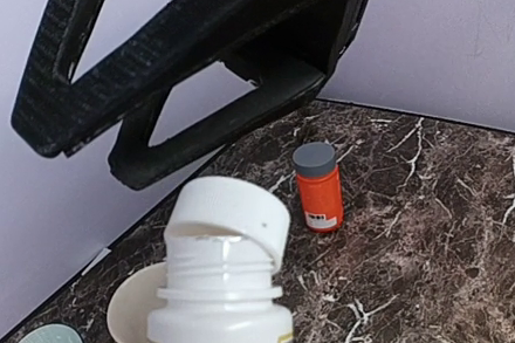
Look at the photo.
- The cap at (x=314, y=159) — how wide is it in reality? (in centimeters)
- 5.0 centimeters
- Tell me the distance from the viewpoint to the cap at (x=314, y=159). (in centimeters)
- 45.7 centimeters
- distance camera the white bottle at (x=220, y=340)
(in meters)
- 0.072 meters
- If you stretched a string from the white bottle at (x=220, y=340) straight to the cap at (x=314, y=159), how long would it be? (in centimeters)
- 40.3 centimeters
